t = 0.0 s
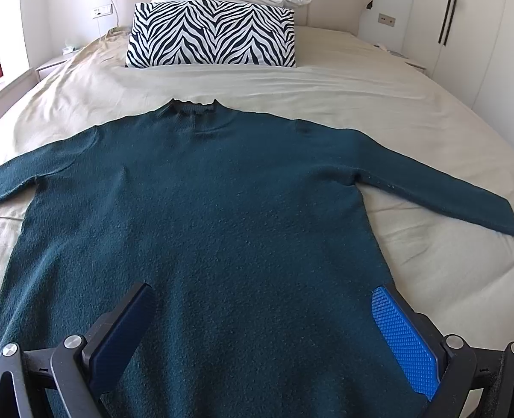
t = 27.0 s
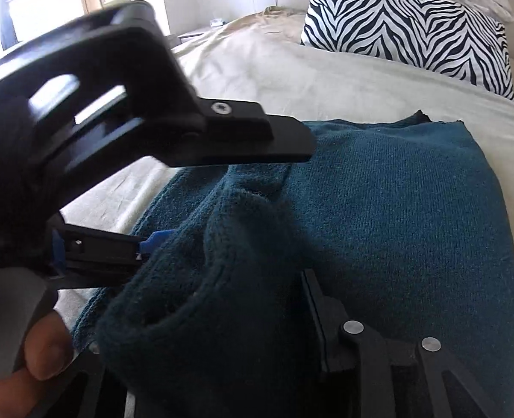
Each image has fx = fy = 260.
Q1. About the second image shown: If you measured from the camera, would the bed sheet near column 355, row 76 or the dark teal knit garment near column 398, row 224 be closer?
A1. dark teal knit garment

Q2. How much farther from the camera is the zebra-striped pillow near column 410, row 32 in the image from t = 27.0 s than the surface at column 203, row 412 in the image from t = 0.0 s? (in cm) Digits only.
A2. 27

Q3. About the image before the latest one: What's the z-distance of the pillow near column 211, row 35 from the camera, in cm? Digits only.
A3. 72

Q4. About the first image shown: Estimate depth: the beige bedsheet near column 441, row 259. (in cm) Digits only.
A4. 29

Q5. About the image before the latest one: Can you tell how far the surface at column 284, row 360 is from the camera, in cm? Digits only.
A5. 20

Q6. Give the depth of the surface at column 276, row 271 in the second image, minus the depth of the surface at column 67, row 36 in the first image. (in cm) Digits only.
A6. -125

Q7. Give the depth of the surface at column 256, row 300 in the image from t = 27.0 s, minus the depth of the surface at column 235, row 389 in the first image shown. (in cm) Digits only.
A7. -9

